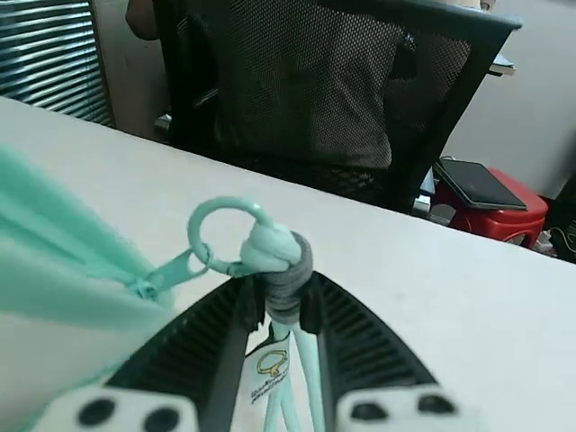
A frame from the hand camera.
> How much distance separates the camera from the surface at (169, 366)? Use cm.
about 9.2 cm
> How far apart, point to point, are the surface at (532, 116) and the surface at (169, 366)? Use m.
about 2.319 m
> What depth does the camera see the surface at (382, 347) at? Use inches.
about 3.9 in
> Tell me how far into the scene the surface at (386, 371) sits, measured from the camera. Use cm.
about 9.1 cm
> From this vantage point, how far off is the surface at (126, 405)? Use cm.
about 7.6 cm
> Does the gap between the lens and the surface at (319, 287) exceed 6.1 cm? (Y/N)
Y
